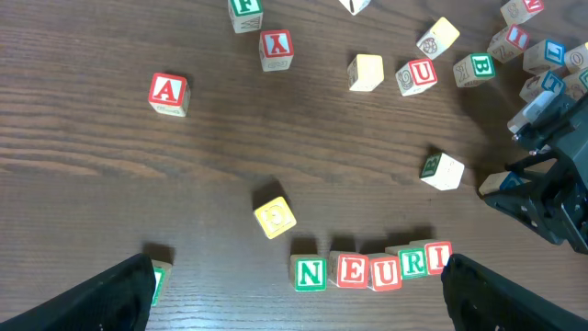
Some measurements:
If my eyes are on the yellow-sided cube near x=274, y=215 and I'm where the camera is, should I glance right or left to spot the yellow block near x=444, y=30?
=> Right.
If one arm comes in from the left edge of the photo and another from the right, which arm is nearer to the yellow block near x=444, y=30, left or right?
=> Right.
